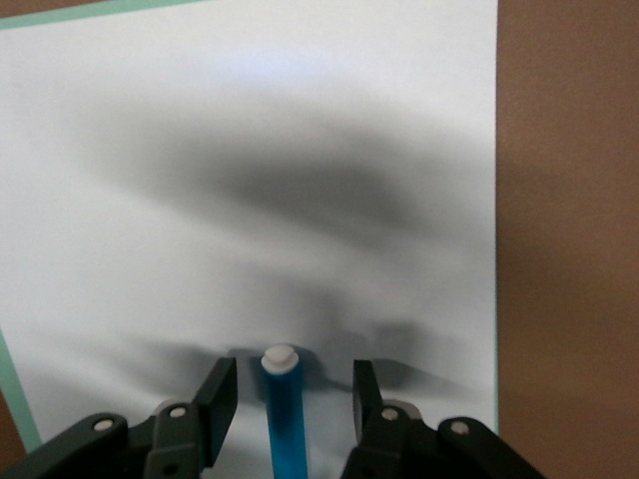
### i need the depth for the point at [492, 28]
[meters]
0.128 meters

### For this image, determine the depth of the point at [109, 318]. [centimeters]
16.3 centimeters

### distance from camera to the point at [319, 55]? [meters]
0.132 meters

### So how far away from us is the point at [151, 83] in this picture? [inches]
5.4 inches

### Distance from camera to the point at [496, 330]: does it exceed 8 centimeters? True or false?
true

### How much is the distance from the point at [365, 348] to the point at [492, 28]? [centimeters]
12.7 centimeters

